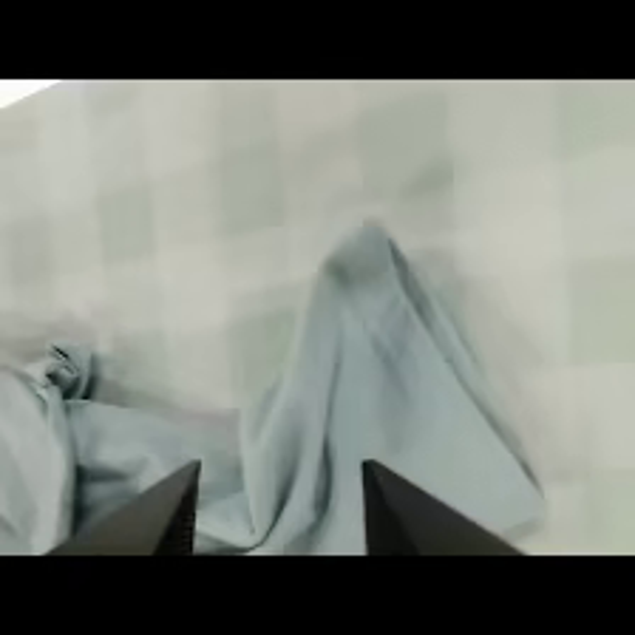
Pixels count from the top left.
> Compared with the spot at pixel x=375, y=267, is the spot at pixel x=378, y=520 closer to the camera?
yes
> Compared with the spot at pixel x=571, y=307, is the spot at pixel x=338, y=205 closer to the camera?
no
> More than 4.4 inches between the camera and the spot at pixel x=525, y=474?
yes
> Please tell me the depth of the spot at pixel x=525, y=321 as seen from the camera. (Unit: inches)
The camera is 10 inches from the spot at pixel x=525, y=321.
